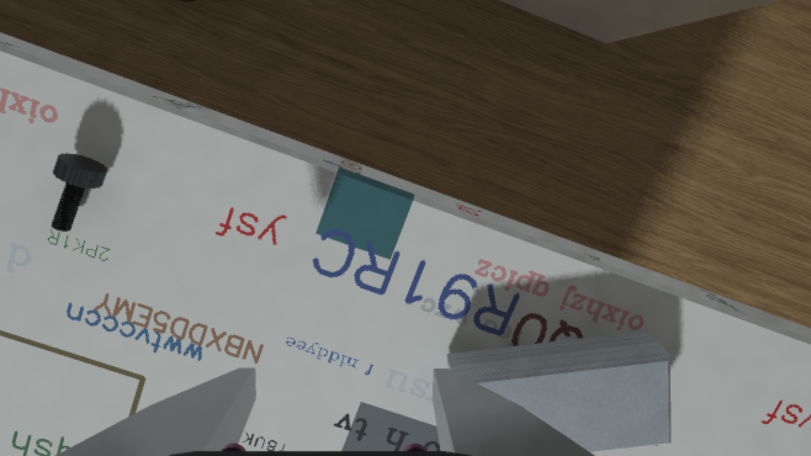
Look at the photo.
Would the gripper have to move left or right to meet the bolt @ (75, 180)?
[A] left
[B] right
A
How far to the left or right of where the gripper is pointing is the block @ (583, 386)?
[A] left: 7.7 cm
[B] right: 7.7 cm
B
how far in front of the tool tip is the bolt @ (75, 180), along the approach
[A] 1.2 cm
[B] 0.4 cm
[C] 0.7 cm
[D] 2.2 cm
D
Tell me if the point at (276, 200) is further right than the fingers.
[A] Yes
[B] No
B
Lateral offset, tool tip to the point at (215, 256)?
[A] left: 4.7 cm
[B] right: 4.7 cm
A
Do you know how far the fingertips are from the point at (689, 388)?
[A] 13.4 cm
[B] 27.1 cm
A
